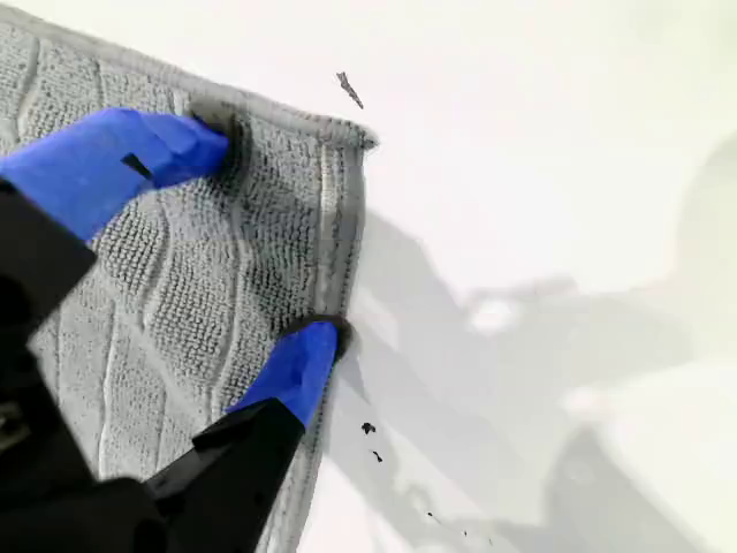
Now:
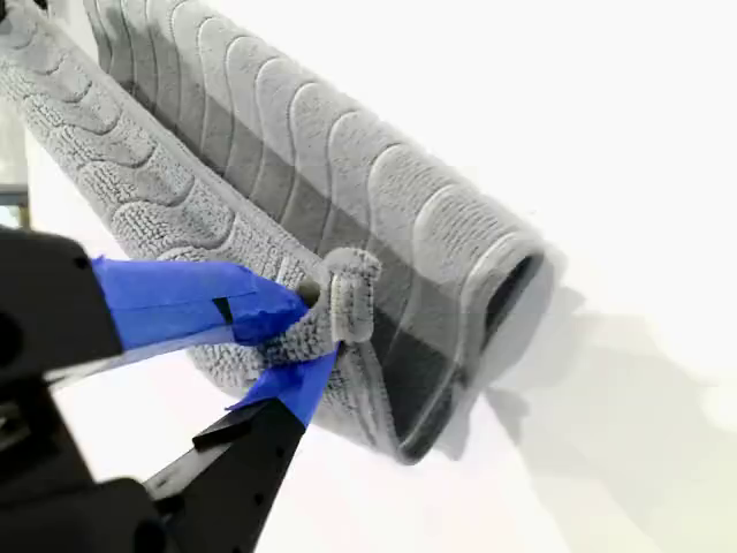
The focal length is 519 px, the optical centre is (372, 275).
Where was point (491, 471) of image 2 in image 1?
out of view
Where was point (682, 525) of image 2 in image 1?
out of view
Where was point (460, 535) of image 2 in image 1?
out of view
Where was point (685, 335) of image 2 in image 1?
out of view
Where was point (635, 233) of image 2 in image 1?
out of view
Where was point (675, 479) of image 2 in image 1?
out of view
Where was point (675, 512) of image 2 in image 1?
out of view
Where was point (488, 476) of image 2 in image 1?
out of view
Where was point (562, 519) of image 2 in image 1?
out of view
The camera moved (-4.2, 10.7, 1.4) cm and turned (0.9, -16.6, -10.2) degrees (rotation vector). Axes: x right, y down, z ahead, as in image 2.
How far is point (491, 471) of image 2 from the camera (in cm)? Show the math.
Same point in image 1: out of view, so can't triangulate
Depth by eye: about 17.6 cm
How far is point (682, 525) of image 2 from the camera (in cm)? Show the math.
Same point in image 1: out of view, so can't triangulate
Depth by eye: about 13.8 cm
